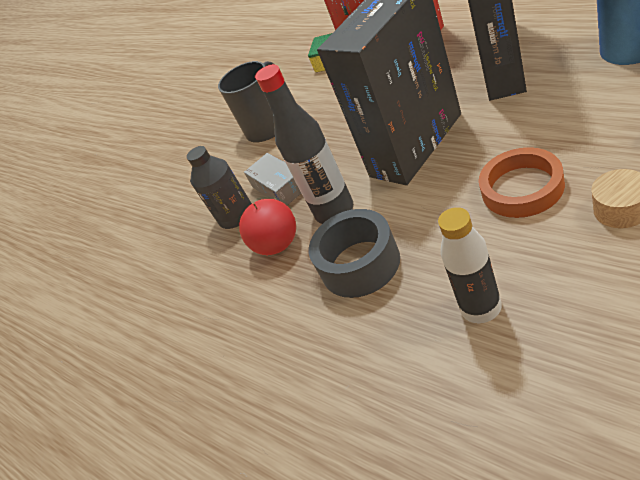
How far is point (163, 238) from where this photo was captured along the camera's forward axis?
0.985 meters

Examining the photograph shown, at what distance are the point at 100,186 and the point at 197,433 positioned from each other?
616 mm

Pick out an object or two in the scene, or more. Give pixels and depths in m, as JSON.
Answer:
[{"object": "mug", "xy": [248, 101], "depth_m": 1.012}, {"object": "bottle", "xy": [468, 267], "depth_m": 0.611}]

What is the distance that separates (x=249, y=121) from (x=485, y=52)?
392mm

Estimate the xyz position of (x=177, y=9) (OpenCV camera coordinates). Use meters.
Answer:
(-0.373, -0.603, 1.641)

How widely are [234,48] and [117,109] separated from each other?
28.6 cm

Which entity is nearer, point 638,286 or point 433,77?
point 638,286

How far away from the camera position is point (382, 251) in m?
0.732

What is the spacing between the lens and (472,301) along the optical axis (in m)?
0.649

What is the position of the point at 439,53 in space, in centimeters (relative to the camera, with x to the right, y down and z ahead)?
(16.1, -25.1, 84.3)

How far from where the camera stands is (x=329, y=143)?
0.996 m

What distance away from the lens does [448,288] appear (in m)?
0.722

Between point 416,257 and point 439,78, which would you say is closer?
point 416,257

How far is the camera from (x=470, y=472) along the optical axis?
573mm

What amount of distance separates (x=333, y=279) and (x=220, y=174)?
9.81 inches

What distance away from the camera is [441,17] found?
109.7cm

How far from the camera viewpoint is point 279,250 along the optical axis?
33.12 inches

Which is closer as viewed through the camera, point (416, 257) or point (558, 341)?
point (558, 341)
